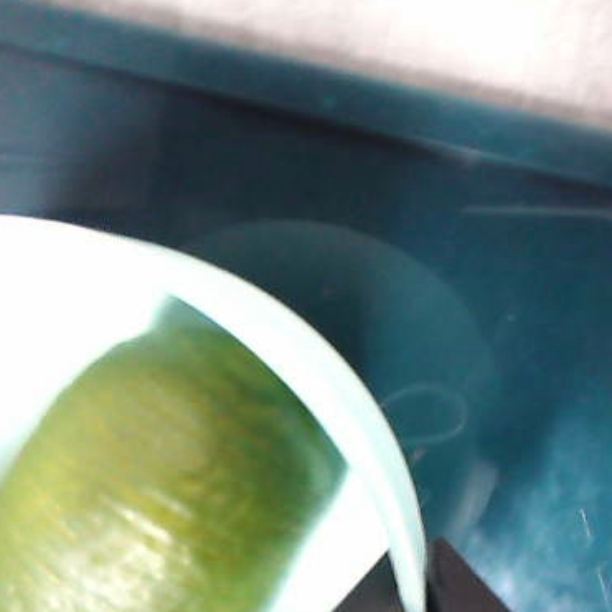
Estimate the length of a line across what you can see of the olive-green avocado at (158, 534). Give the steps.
True span ≈ 5.0 cm
Edge pixels: (23, 445), (265, 606)
Span in the image = √((265 − 23)² + (606 − 445)²) = 291 px
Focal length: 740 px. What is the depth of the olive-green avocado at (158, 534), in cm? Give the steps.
Distance from the camera = focal length × true span / span in the image = 740 × 5.0 / 291 = 12.7 cm
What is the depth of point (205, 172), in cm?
15.5
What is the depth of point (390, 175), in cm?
14.9
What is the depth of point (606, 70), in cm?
14.2
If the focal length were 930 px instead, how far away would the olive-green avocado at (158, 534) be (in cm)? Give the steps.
Distance from the camera = focal length × true span / span in the image = 930 × 5.0 / 291 = 16.0 cm
